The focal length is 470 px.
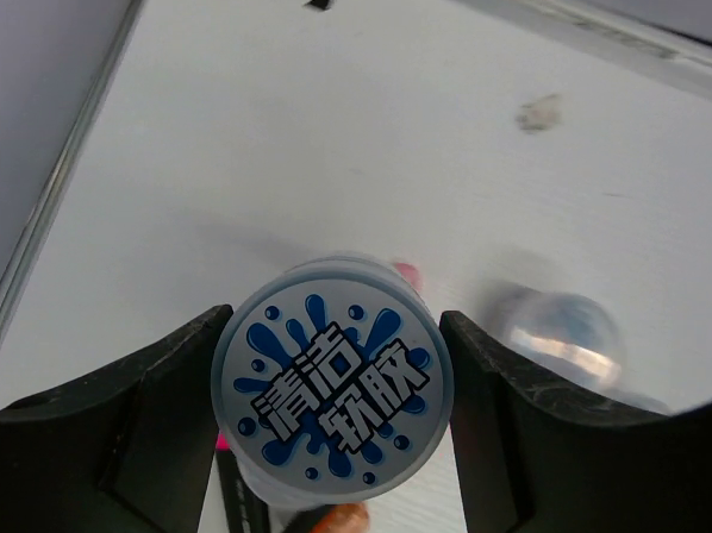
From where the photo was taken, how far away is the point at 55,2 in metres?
0.279

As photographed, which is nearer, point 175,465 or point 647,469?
point 647,469

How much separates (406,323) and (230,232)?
202 mm

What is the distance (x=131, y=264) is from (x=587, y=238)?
289mm

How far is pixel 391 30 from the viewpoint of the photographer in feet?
0.987

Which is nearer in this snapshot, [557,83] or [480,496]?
[480,496]

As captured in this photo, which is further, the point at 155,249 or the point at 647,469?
the point at 155,249

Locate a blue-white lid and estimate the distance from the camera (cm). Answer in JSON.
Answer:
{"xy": [330, 380], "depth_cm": 11.9}

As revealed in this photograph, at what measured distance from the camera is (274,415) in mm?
120

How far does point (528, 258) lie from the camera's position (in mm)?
293

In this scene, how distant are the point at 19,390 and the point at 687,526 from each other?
0.356m

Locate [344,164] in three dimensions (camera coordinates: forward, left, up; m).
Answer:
(0.296, 0.007, 0.064)

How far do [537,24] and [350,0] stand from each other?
0.123 m

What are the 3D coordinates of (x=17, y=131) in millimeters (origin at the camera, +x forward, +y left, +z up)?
(283, 208, 83)

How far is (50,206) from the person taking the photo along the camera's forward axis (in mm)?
300

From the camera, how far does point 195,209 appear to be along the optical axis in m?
0.295

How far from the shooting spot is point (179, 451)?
70 millimetres

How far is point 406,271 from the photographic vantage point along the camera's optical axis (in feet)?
0.933
